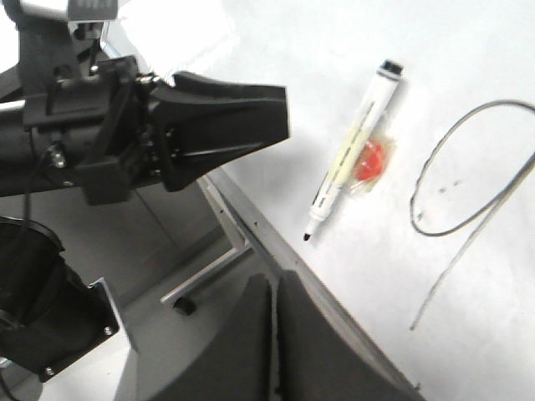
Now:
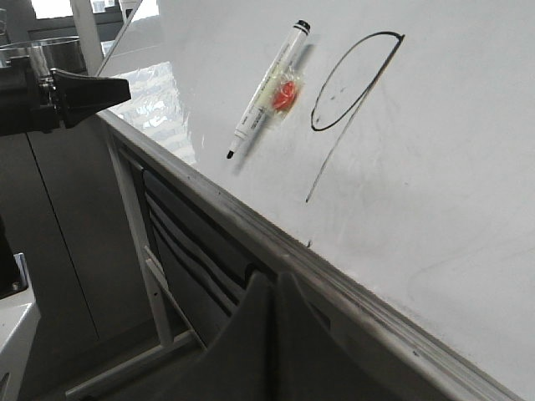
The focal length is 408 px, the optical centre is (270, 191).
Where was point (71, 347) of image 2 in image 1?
[155, 259]
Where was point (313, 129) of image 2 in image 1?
[415, 227]
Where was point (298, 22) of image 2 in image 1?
[385, 66]
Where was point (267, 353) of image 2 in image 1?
on the gripper
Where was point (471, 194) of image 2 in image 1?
out of view
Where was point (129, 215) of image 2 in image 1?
hidden
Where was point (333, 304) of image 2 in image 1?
out of view
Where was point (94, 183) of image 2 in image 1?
hidden
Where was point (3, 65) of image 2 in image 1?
moved
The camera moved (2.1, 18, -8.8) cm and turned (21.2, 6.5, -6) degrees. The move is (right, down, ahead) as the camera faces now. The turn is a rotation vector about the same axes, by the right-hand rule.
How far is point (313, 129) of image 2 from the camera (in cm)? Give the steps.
Same point in image 1: (415, 227)
Lens distortion: small
Without the rotation = (415, 227) rotated by (-21.2, -6.5, 6) degrees = (364, 402)
Disparity in y = 402 - 129 = 273 px
Pixels from centre = 402 - 191 = 211 px
Depth = (focal length * move down - pixels from centre * move ahead) / disparity = (408 * 18 - 211 * (-8.8)) / 273 = (7344 - (-1856.8)) / 273 = 9200.8 / 273 = 33.7 cm
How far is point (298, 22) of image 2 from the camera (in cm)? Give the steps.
Same point in image 1: (385, 66)
Lens distortion: small
Without the rotation = (385, 66) rotated by (-21.2, -6.5, 6) degrees = (337, 231)
Disparity in y = 231 - 22 = 209 px
Pixels from centre = 231 - 191 = 40 px
Depth = (focal length * move down - pixels from centre * move ahead) / disparity = (408 * 18 - 40 * (-8.8)) / 209 = (7344 - (-352)) / 209 = 7696 / 209 = 36.8 cm
